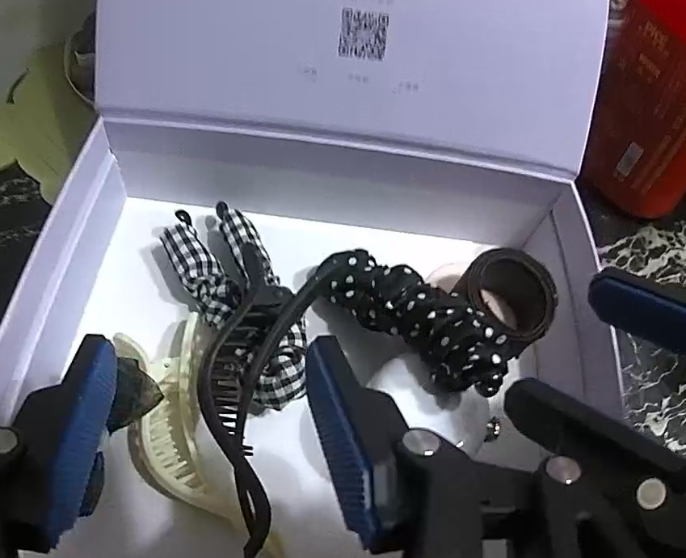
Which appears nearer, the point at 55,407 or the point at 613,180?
the point at 55,407

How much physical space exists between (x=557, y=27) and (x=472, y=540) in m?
0.196

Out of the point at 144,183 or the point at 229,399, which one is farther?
the point at 144,183

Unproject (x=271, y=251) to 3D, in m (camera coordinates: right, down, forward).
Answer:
(-0.034, -0.013, 0.233)

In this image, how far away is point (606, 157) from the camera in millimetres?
275

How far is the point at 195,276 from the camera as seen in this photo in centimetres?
19.8

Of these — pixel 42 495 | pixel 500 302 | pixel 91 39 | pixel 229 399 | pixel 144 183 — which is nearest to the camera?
pixel 42 495

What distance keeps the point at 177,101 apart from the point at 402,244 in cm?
12.7

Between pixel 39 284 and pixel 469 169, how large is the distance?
0.597 feet

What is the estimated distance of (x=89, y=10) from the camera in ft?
0.910

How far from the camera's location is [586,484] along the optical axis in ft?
0.251

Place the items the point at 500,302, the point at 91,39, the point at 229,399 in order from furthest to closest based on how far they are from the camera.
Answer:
1. the point at 91,39
2. the point at 500,302
3. the point at 229,399

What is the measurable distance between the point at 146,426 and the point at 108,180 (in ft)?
0.372

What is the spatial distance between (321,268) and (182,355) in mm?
63

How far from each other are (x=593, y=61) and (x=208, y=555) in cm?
25.4

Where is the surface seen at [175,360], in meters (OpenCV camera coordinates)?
(-0.063, 0.032, 0.182)

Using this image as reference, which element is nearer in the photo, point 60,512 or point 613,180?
point 60,512

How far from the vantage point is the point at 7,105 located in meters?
0.256

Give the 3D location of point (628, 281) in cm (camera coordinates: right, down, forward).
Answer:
(8.3, 0.4, 12.6)

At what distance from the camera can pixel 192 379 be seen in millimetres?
181

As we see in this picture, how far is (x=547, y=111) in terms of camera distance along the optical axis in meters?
0.198

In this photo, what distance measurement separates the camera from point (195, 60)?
0.179 metres

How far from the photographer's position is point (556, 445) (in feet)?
0.350
